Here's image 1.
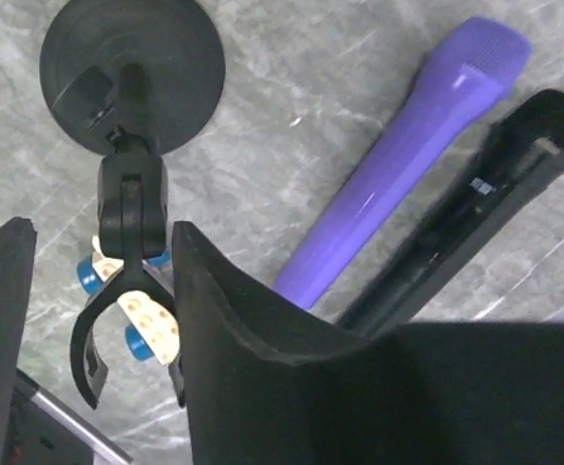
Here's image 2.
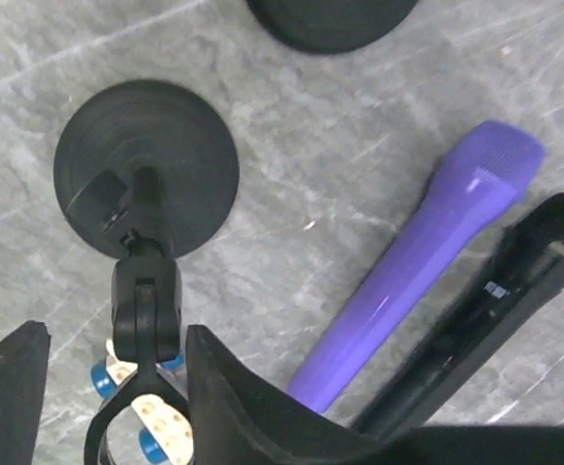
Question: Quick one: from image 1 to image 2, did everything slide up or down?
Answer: Down

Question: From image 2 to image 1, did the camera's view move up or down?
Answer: Down

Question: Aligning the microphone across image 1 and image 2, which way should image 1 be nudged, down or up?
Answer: Down

